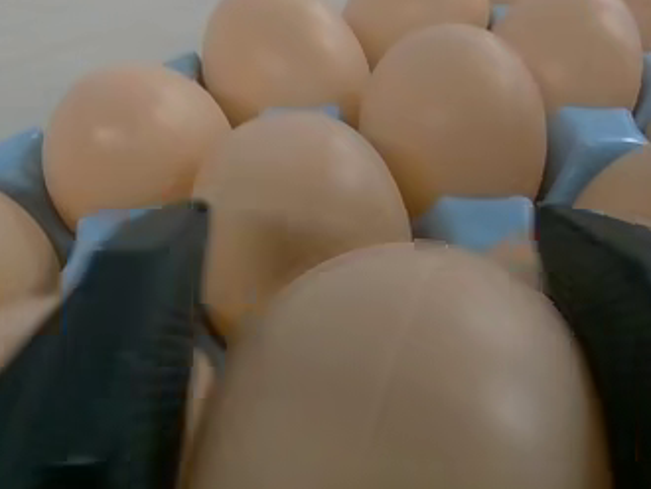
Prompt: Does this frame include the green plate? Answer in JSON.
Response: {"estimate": false}

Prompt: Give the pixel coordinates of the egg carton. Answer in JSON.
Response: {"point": [586, 144]}

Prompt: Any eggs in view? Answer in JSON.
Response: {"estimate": true}

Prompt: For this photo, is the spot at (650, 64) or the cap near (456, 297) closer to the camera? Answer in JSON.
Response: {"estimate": null}

